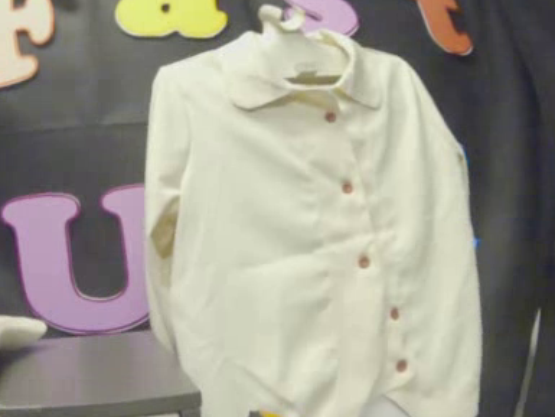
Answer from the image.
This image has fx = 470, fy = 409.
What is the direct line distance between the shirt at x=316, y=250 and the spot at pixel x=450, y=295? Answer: roughly 0.196 meters
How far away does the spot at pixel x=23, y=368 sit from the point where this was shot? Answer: roughly 0.386 meters
